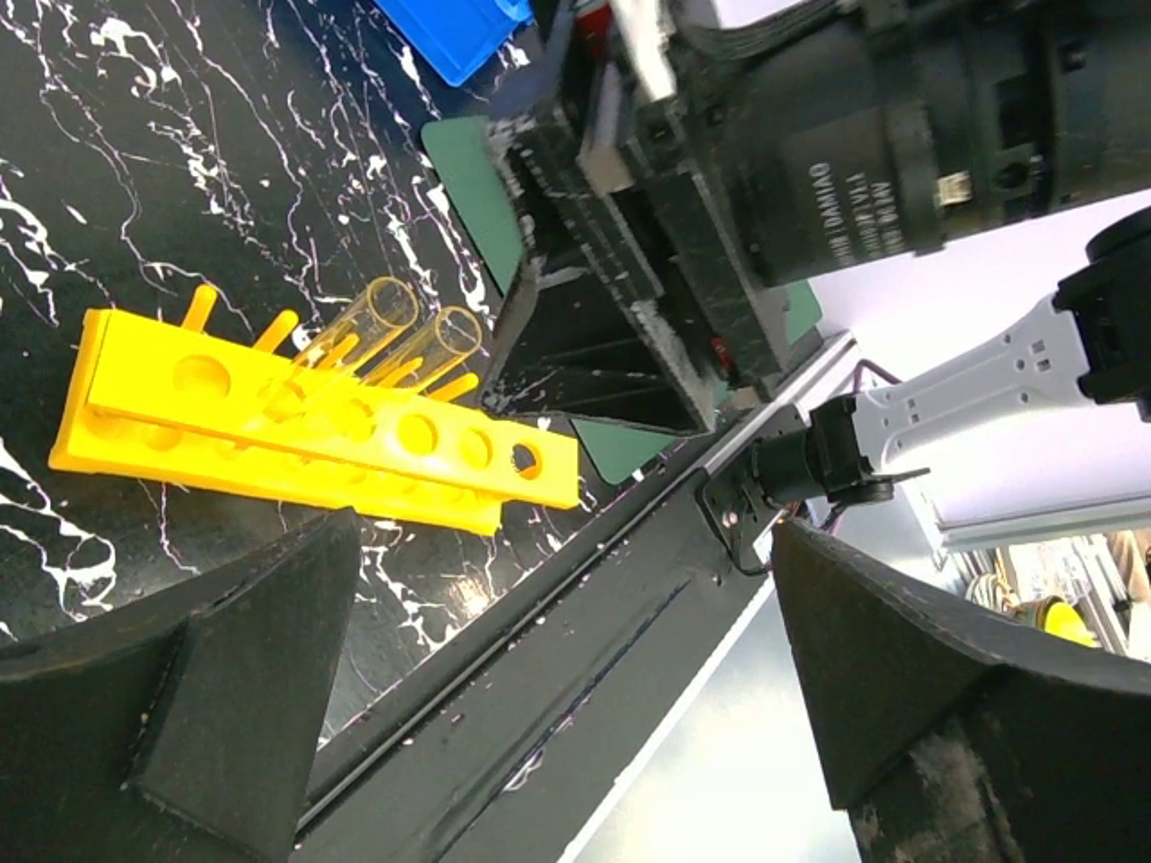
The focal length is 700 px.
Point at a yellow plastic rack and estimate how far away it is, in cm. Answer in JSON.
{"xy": [166, 405], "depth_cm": 26.3}
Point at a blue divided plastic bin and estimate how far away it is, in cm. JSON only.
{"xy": [457, 35], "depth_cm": 49.7}
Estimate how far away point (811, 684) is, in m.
0.125
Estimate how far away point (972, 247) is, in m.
0.750
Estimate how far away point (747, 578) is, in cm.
60.8
